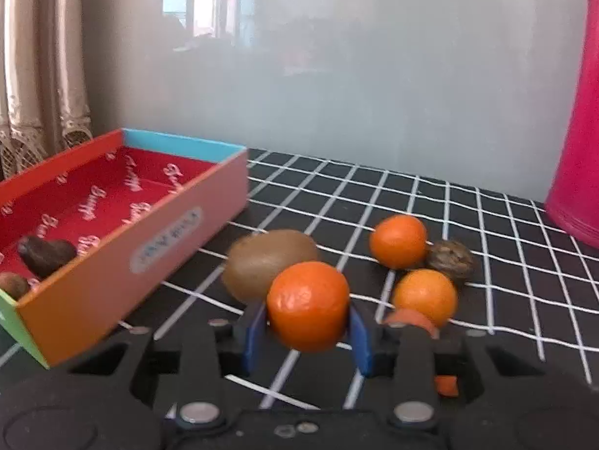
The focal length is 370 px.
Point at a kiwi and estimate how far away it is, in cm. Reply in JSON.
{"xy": [255, 259], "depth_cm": 21.6}
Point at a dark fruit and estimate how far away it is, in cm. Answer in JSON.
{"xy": [43, 256], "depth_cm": 20.5}
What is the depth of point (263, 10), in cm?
45.2
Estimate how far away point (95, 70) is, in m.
0.589
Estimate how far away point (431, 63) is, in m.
0.416
